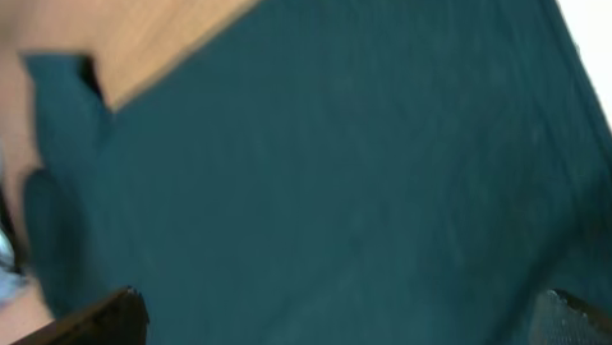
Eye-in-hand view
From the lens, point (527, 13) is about 18.4 centimeters away.
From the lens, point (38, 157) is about 53.2 centimeters away.
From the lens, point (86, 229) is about 48.3 centimeters away.
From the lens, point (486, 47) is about 19.8 centimeters away.
